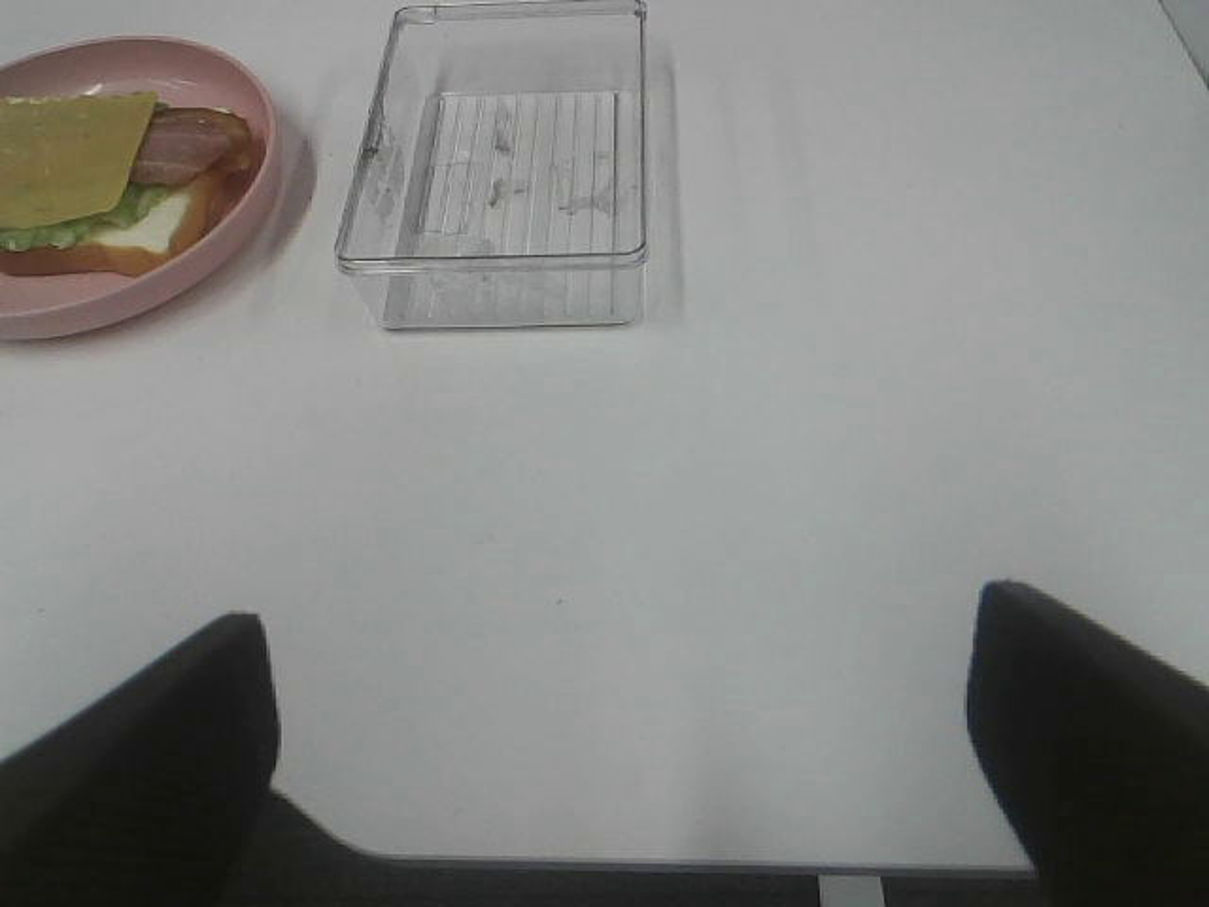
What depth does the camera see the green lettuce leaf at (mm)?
449
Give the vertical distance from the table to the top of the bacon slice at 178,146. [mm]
37
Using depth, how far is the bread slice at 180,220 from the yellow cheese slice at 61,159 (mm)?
68
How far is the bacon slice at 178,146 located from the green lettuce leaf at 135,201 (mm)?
35
